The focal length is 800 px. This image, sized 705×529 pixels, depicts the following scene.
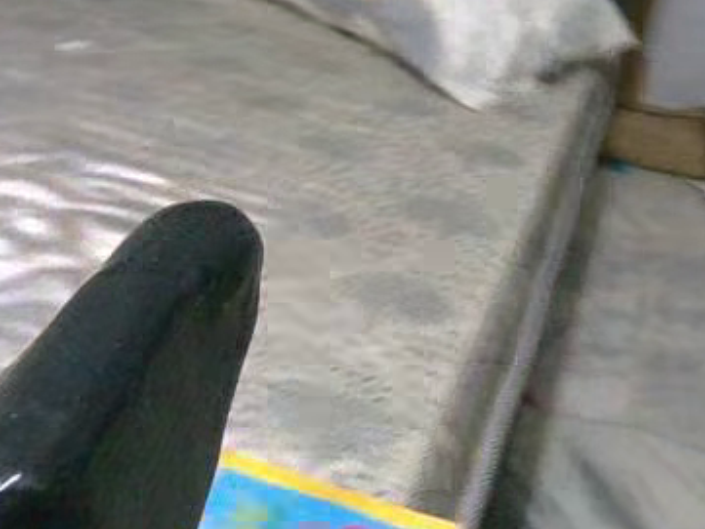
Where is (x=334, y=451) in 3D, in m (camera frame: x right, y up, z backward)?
(-0.009, -0.124, -0.546)

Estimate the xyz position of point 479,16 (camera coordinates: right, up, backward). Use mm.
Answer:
(164, 319, -998)

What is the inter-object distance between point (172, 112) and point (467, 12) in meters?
0.388

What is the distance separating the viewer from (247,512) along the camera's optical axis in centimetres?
49.0

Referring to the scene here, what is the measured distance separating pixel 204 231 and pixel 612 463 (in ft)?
3.463

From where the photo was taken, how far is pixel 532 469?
1.036 m

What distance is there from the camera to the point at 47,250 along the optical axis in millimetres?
700

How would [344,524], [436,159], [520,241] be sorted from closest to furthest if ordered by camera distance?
[344,524] → [520,241] → [436,159]

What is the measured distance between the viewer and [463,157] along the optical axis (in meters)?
0.880

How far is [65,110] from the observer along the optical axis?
2.966ft

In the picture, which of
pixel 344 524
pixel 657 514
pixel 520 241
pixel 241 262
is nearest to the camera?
pixel 241 262

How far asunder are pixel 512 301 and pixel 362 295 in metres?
0.132

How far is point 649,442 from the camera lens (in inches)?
42.52

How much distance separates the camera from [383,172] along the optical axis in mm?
840

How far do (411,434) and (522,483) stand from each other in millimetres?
517

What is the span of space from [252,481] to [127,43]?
29.37 inches

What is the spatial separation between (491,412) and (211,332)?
1.762 ft

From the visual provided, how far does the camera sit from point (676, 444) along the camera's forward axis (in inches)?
42.47

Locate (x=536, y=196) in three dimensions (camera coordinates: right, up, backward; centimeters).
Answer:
(19.6, 7.2, -82.7)

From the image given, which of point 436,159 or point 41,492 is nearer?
point 41,492

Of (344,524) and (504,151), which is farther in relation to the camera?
(504,151)

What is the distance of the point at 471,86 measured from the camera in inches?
39.24

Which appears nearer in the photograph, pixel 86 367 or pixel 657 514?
pixel 86 367
